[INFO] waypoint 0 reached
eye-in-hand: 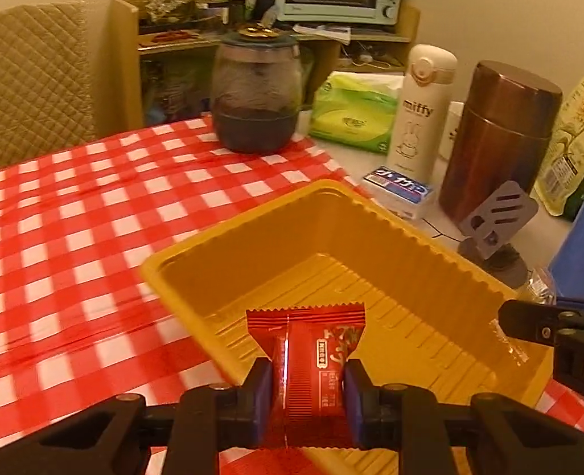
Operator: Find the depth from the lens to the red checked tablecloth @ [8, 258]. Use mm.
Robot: about 384 millimetres
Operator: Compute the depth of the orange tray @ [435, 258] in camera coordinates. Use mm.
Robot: about 344 millimetres
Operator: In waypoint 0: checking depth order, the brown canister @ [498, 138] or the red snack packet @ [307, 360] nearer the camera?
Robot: the red snack packet
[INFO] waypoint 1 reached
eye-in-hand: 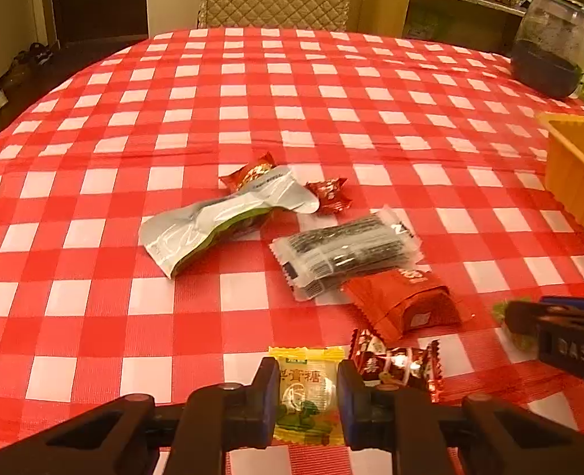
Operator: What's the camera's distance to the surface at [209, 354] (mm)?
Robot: about 214 millimetres
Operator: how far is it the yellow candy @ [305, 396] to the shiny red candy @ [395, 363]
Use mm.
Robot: about 79 millimetres
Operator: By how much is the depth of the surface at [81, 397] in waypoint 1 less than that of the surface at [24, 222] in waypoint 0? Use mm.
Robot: 238 millimetres
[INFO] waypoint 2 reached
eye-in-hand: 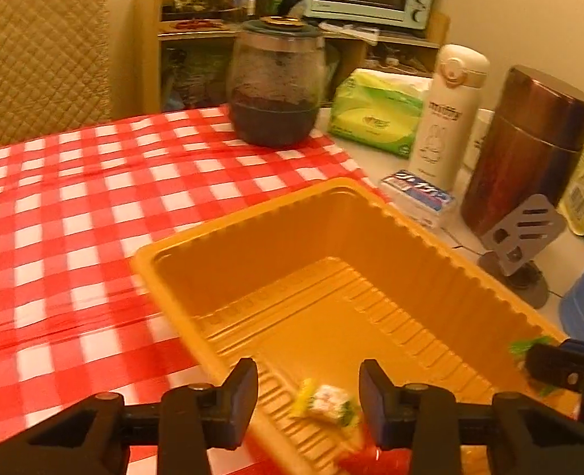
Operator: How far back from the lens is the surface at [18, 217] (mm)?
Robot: about 387 millimetres
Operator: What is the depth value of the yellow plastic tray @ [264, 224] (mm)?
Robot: about 334 millimetres
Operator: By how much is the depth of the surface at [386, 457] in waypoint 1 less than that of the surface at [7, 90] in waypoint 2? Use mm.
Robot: 705 millimetres
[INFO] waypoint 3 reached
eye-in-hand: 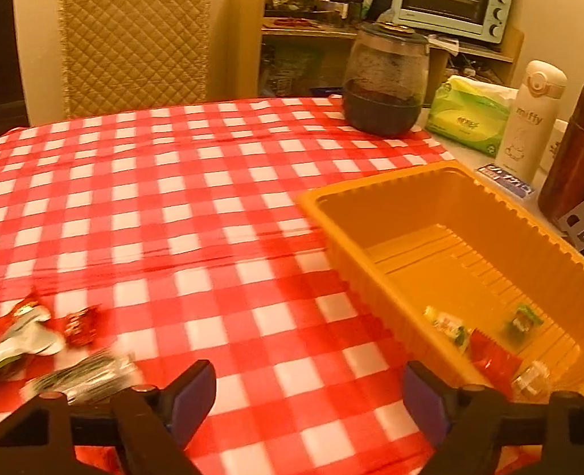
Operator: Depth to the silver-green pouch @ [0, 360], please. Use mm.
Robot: about 244 millimetres
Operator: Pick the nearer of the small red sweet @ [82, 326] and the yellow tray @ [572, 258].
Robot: the small red sweet
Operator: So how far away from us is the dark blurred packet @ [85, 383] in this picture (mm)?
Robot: about 244 millimetres
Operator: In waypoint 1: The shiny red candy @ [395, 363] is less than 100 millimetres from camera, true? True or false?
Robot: false
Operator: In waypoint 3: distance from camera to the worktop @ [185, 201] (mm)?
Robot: about 449 millimetres
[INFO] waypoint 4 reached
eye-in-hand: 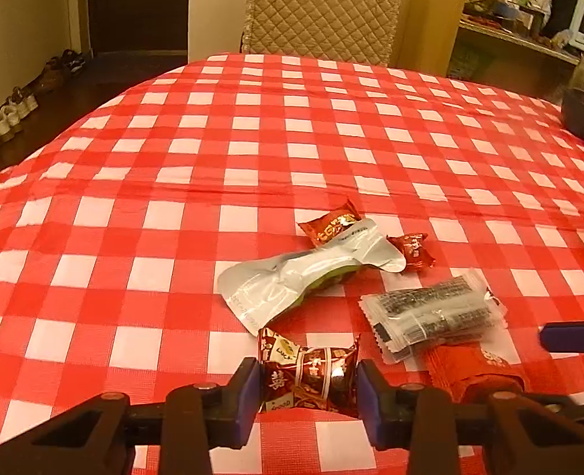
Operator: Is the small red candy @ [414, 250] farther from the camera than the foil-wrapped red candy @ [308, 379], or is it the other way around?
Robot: the small red candy
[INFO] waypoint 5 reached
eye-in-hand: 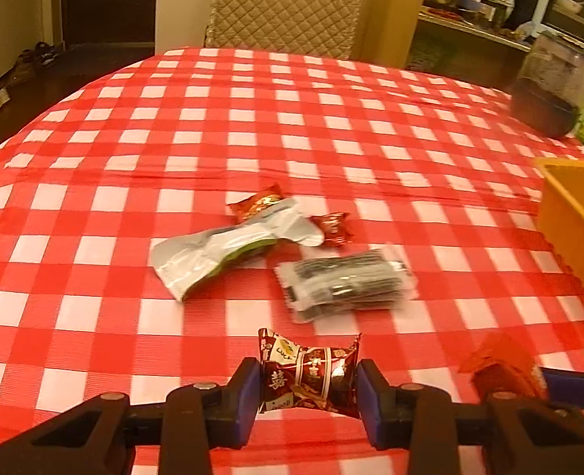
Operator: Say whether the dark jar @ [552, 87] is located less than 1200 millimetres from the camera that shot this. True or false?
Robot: true
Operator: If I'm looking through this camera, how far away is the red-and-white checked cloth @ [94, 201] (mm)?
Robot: about 316 millimetres
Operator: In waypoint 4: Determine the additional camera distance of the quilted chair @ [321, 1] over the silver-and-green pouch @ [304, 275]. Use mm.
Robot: about 797 millimetres
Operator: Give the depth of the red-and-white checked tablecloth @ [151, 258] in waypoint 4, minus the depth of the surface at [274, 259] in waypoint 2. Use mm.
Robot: -82 millimetres
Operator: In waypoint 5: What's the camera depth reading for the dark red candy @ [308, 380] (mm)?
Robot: about 141 millimetres
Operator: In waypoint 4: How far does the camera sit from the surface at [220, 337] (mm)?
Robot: about 230 millimetres
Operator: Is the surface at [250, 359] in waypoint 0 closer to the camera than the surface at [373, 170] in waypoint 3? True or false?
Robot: true
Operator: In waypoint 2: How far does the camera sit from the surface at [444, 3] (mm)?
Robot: about 1156 millimetres
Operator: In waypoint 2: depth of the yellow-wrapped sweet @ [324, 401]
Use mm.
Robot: about 260 millimetres
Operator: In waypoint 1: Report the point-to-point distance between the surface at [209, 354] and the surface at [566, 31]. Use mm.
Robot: about 646 millimetres
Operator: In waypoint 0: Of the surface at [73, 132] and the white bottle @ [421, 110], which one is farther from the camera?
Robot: the surface at [73, 132]
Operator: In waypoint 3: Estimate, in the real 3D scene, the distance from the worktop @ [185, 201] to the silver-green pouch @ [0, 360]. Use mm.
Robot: about 258 millimetres
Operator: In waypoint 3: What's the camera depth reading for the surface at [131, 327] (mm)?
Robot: about 310 millimetres
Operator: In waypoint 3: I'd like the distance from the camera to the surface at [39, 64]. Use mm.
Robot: about 1149 millimetres
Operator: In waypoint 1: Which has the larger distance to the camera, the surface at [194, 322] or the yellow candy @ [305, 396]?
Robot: the surface at [194, 322]
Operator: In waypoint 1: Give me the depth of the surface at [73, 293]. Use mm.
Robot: about 234 millimetres
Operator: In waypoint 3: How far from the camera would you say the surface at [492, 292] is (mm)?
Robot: about 378 millimetres
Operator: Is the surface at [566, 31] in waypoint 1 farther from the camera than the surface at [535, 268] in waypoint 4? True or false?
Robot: true
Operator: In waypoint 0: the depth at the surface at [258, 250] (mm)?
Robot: about 370 millimetres
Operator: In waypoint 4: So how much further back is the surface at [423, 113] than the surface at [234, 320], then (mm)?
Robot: about 250 millimetres
